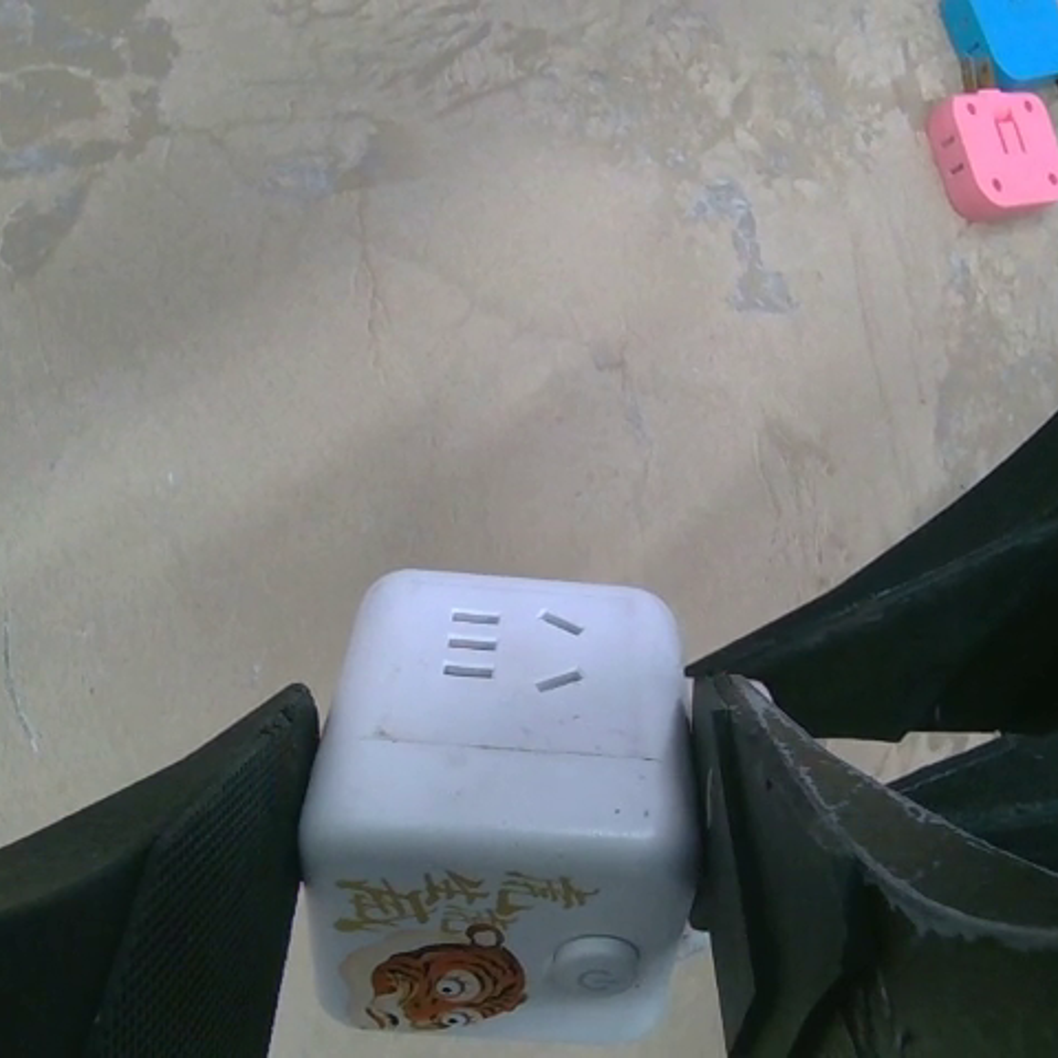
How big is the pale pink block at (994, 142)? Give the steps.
Real size ≈ 5.6 cm
Opposite edges: (978, 93), (1017, 212)
Size in pixels = √((1017 − 978)² + (212 − 93)²) = 125 px
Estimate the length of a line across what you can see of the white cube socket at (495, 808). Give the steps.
Real size ≈ 5.3 cm
Opposite edges: (310, 794), (695, 823)
Size in pixels = √((695 − 310)² + (823 − 794)²) = 386 px
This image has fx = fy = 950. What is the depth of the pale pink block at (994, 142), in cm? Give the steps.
Distance = focal length × real size / size in pixels = 950 × 5.6 / 125 = 42.6 cm
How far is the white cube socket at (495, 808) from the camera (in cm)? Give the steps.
Distance = focal length × real size / size in pixels = 950 × 5.3 / 386 = 13.0 cm
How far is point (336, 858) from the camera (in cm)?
12.8
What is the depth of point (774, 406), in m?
0.36
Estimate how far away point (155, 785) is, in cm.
10.2
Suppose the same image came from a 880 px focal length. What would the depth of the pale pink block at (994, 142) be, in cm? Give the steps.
Distance = focal length × real size / size in pixels = 880 × 5.6 / 125 = 39.4 cm
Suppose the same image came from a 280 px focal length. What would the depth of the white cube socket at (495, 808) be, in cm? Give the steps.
Distance = focal length × real size / size in pixels = 280 × 5.3 / 386 = 3.8 cm
